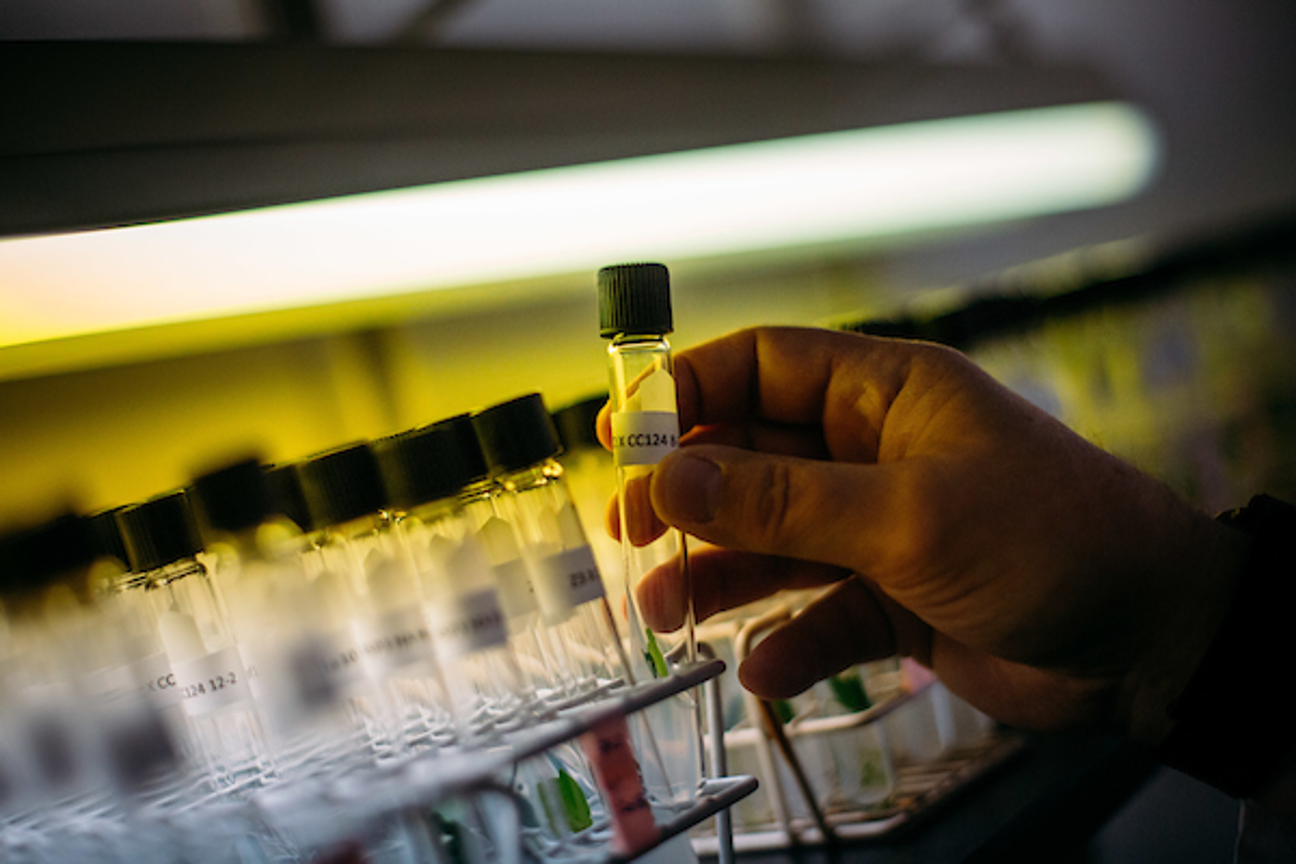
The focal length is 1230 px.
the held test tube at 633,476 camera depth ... 12.2 inches.
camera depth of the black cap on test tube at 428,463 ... 11.5 inches.
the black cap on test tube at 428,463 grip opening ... 0.9 inches.
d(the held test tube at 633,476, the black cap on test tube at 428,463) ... 2.0 inches.
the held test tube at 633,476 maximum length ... 5.4 inches.
